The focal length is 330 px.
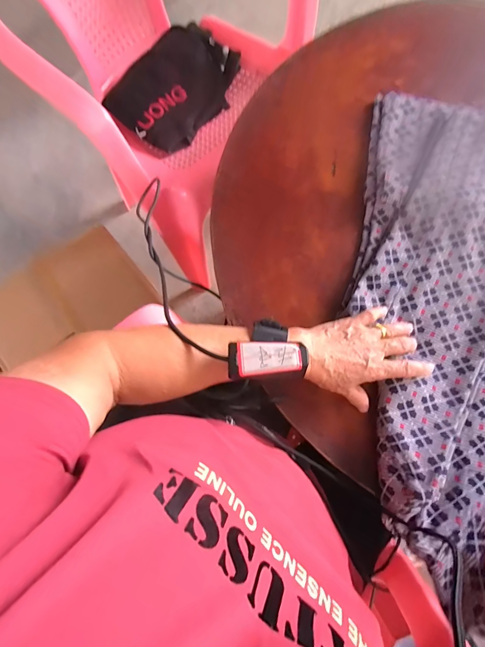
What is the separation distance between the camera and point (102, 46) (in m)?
0.677

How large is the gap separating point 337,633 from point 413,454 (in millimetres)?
207

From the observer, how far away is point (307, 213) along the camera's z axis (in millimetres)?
467

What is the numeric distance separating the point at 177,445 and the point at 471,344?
1.220 ft

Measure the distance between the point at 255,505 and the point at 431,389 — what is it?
0.269m

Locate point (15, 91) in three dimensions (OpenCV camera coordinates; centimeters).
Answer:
(-91.6, -93.7, 133.7)

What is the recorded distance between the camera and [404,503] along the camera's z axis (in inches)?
13.35

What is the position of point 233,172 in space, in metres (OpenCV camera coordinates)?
(-0.012, -0.216, 0.474)

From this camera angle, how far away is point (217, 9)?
1152 millimetres

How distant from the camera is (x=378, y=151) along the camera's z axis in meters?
0.466

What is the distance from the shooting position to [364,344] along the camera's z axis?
0.364m

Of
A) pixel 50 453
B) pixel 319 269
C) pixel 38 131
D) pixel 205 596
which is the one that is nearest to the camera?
pixel 205 596

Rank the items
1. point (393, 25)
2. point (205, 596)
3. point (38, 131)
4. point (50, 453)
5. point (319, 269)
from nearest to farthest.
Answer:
point (205, 596) < point (50, 453) < point (319, 269) < point (393, 25) < point (38, 131)

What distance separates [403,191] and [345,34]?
30.0cm

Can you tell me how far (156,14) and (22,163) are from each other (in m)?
0.633

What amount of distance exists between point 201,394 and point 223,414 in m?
0.034

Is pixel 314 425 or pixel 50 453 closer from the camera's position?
pixel 50 453

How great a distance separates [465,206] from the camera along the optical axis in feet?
1.418

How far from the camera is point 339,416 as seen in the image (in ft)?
1.324

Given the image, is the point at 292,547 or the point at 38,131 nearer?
the point at 292,547

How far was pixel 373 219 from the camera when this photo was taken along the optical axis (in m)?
0.452

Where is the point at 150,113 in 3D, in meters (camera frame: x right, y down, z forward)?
(-0.180, -0.411, 0.650)

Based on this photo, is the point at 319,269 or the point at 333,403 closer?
the point at 333,403
